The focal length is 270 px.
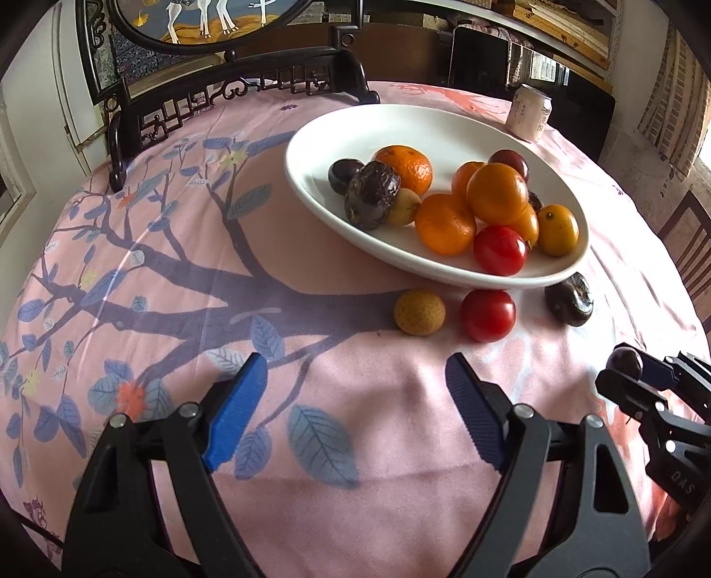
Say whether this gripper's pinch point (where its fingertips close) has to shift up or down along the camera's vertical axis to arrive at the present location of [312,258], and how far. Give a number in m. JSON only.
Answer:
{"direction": "up", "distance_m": 0.049}

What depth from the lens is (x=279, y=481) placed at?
0.10m

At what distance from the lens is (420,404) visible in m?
0.12

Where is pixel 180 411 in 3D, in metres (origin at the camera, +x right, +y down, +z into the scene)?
(-0.053, 0.039, 0.063)

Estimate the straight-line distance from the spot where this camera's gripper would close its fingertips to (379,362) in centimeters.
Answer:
1.3

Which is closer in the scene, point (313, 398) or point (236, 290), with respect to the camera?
point (313, 398)

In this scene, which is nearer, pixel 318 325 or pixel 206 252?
pixel 318 325

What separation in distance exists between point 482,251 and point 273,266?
0.12 metres

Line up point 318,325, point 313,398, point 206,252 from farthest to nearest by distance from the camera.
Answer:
point 206,252
point 318,325
point 313,398

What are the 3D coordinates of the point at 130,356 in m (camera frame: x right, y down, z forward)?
(-0.138, 0.045, 0.120)

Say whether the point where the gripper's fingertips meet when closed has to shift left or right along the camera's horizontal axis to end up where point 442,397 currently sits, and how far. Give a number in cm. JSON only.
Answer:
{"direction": "right", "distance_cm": 4.3}

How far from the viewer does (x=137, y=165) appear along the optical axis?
25.8 cm

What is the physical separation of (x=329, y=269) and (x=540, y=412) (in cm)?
15.1

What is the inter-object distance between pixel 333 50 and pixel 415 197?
13.27 inches

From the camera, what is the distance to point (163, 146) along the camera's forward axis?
10.83 inches

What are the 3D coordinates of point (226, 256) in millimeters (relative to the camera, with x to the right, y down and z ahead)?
(-86, -17, 166)

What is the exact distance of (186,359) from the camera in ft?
0.41

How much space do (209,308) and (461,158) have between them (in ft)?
0.88

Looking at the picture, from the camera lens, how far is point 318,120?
22.0 centimetres

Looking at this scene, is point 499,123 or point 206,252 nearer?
point 206,252

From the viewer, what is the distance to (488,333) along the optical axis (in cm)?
12.8

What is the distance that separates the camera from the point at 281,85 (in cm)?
31.9

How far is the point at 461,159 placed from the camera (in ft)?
0.82

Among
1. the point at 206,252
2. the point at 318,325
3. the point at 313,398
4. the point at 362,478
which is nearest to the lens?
the point at 362,478

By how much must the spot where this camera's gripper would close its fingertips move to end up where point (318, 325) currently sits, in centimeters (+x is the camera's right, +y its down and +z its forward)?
(-1.9, -1.2, 1.1)

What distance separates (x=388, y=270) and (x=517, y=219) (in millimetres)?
84
